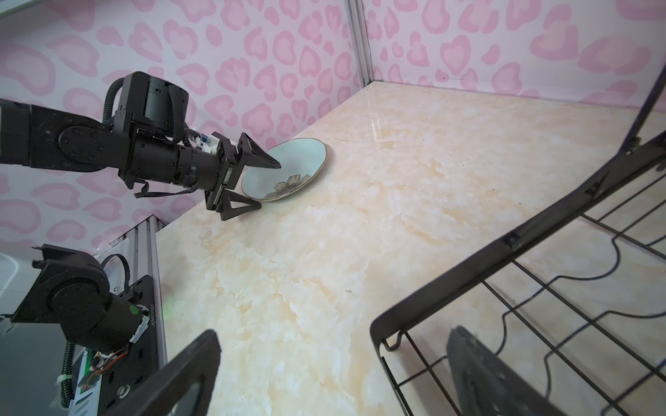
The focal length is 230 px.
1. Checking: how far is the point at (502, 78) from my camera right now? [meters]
0.48 meters
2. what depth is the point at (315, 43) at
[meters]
0.65 meters
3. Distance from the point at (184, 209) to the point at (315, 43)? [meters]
0.56 meters
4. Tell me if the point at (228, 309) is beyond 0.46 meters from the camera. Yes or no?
No
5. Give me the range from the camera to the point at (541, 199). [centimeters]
29 centimeters
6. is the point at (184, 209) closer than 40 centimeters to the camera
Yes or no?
No
